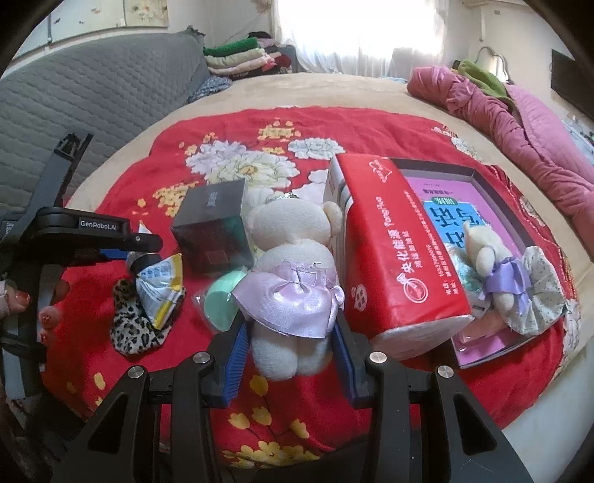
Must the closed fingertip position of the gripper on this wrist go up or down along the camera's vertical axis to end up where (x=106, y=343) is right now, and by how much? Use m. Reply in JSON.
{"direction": "down", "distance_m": 0.058}

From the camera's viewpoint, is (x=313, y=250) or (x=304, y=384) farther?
(x=304, y=384)

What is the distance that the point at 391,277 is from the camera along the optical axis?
0.392 ft

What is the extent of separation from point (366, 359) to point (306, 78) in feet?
4.960

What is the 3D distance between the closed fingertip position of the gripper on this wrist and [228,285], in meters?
0.076

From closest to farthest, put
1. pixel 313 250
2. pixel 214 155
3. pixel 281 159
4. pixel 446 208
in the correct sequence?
pixel 313 250
pixel 446 208
pixel 281 159
pixel 214 155

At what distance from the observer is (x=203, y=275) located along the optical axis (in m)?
0.243

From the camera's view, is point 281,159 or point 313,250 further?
point 281,159

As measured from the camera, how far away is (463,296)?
111 millimetres

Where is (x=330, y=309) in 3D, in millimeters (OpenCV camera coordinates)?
(17, 25, 102)

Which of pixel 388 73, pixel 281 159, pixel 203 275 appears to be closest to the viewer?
pixel 203 275

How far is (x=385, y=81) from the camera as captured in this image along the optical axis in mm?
1162

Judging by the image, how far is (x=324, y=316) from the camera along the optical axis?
0.322 ft

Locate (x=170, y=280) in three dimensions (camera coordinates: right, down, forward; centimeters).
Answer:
(-9.7, 2.1, 16.5)

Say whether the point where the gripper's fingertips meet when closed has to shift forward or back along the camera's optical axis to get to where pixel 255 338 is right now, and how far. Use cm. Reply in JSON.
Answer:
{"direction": "back", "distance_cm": 2.7}

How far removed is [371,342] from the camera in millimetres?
113

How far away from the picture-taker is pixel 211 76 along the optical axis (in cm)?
123.9

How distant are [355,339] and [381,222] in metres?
0.088

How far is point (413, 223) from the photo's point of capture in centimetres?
14.7

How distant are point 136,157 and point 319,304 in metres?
0.673

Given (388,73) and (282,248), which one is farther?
(388,73)

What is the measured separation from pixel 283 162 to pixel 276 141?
0.101 m

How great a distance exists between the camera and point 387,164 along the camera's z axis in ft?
0.652

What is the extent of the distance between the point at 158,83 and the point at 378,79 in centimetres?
139.5

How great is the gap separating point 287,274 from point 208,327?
120 mm

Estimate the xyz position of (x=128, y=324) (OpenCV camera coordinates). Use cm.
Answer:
(-15.4, 6.5, 16.7)

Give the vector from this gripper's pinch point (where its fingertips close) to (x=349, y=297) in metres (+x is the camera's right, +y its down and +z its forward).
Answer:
(0.037, -0.008, 0.019)
